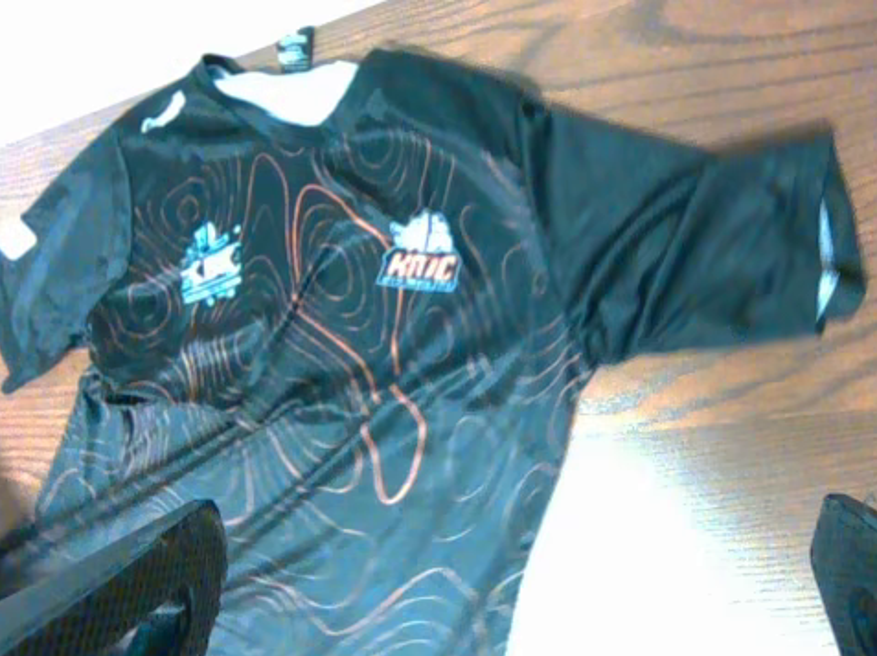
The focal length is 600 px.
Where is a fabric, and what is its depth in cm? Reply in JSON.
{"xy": [350, 291], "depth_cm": 47.2}
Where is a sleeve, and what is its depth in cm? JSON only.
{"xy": [701, 247], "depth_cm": 37.4}
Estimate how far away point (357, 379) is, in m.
0.468
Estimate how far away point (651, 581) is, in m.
0.390
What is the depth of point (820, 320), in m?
0.359
